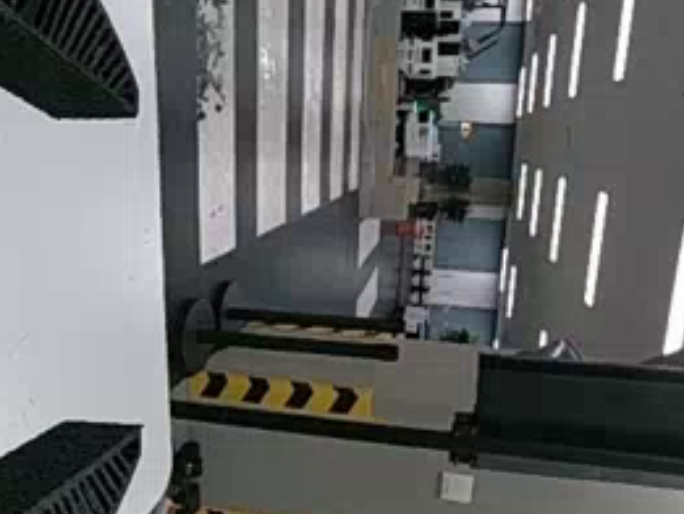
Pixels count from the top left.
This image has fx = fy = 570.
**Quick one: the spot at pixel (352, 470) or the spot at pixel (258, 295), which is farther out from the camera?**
spot at pixel (258, 295)

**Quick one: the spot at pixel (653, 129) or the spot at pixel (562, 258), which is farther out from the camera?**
spot at pixel (562, 258)

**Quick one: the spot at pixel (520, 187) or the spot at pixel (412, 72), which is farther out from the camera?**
spot at pixel (520, 187)

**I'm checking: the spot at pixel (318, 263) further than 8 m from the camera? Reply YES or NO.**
NO

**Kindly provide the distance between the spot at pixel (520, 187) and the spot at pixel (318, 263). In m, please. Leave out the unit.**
9.02

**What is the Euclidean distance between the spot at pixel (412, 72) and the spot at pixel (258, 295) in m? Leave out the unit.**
6.64

